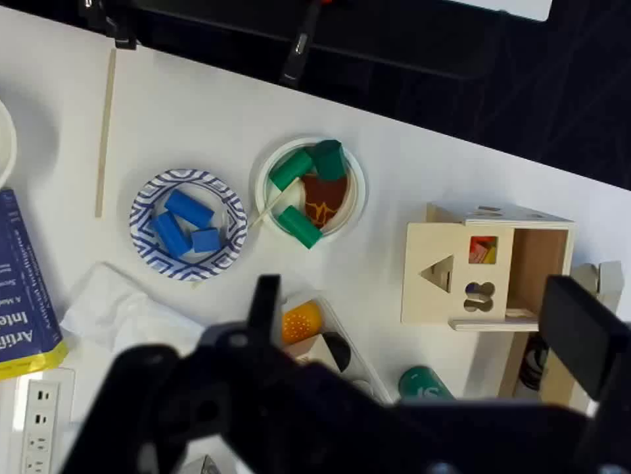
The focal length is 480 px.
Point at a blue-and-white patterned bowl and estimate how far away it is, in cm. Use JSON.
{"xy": [194, 267], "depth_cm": 65.8}
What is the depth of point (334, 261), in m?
0.719
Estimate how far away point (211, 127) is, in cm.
65.0
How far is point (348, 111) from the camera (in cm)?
67.1
